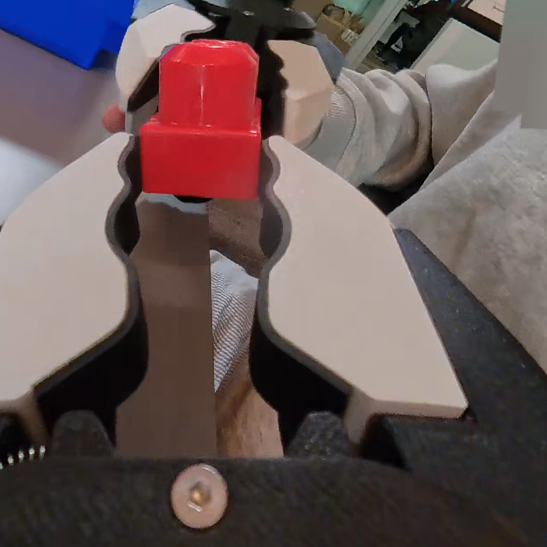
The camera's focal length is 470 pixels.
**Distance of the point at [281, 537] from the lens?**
Around 54 mm

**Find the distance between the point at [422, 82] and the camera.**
Around 410 mm

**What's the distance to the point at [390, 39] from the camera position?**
Around 4392 mm

